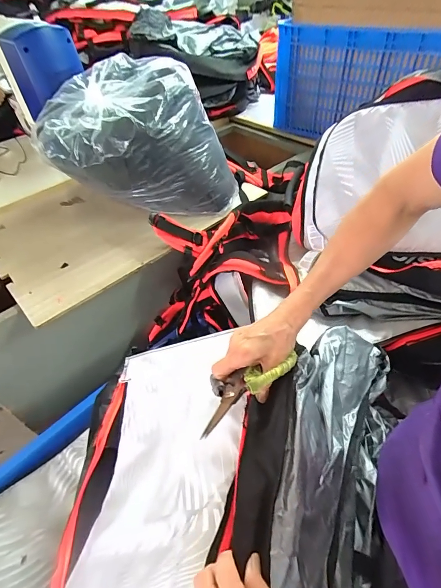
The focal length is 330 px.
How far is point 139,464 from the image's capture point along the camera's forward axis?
506 mm

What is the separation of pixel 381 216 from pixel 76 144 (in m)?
0.628

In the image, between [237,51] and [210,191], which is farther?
[237,51]

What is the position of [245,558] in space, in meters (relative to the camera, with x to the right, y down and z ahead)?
(0.024, 0.256, 0.319)

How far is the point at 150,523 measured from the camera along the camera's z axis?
0.424 meters

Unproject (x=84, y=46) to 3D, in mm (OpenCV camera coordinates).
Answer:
(-551, -1000, 1327)

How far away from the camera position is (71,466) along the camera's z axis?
725 mm

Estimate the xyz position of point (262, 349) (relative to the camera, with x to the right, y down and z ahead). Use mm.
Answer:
(49, 64, 380)

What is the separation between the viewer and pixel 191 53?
3.823ft

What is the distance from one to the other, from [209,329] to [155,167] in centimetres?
40.4

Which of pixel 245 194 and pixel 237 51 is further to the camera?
pixel 237 51

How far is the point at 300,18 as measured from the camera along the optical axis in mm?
891

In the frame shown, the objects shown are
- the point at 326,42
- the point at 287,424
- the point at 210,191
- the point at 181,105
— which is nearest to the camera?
the point at 287,424

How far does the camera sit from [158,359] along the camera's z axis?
1.967 feet

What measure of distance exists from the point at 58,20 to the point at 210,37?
0.630m

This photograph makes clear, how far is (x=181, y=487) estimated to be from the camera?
428mm

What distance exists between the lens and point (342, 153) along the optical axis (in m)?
0.758

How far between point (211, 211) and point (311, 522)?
2.265 ft

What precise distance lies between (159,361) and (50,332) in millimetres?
358

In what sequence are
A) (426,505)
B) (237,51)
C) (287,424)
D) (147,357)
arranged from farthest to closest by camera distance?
(237,51)
(147,357)
(287,424)
(426,505)

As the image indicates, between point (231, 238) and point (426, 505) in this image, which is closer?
point (426, 505)

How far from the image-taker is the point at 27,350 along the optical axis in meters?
0.753

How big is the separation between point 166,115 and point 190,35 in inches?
30.10
